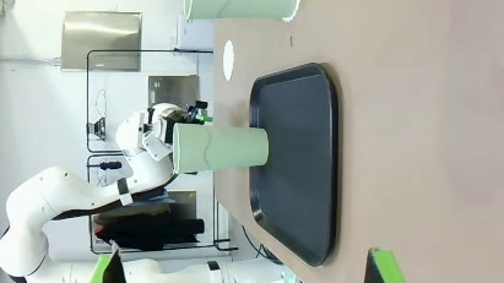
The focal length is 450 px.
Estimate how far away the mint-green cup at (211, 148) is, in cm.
77.6
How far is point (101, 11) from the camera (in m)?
4.244
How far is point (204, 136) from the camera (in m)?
0.731
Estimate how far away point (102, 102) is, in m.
4.239
